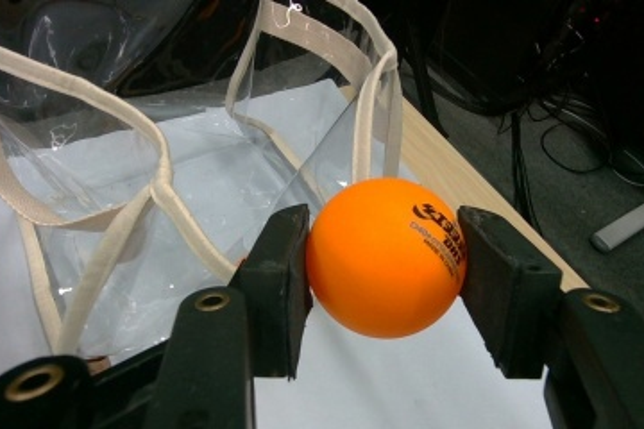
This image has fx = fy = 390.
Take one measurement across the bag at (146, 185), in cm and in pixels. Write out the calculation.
True size ≈ 21.1 cm
Opposite edges: (9, 204), (397, 153)
Size in the image = √((397 − 9)² + (204 − 153)²) = 391 px
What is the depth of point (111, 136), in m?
0.40
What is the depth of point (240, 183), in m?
0.40
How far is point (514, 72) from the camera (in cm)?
146.0
